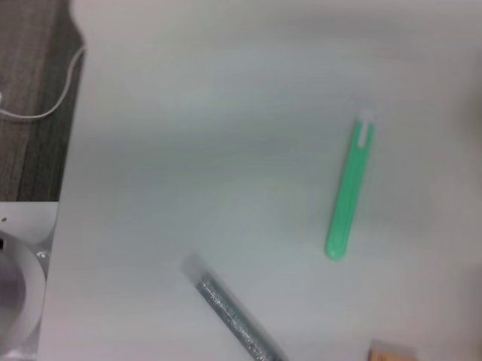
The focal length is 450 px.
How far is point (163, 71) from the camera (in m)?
0.411
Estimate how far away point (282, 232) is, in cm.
35.5
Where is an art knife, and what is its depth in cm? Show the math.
Position in the image: (350, 192)
Edges: (332, 258), (367, 113)
Size in the image = sqrt((367 - 332)^2 + (258 - 113)^2) = 149 px
True size ≈ 12.5 cm
Distance = focal length * true size / size in the image = 450 * 12.5 / 149 = 37.8 cm
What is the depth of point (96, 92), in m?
0.409
